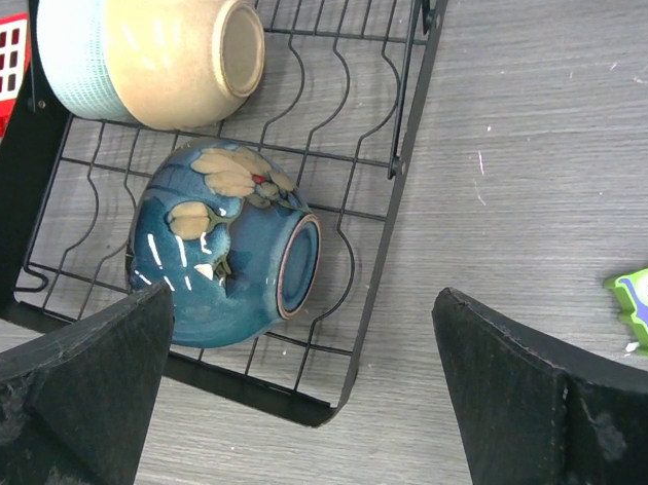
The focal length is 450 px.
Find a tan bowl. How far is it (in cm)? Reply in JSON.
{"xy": [184, 37], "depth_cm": 25.3}
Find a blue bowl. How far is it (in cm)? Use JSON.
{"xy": [224, 235], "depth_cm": 20.6}
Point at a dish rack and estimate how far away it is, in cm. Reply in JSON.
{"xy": [330, 115], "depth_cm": 32.6}
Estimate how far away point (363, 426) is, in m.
0.295
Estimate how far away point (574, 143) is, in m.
0.288
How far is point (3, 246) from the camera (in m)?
0.335
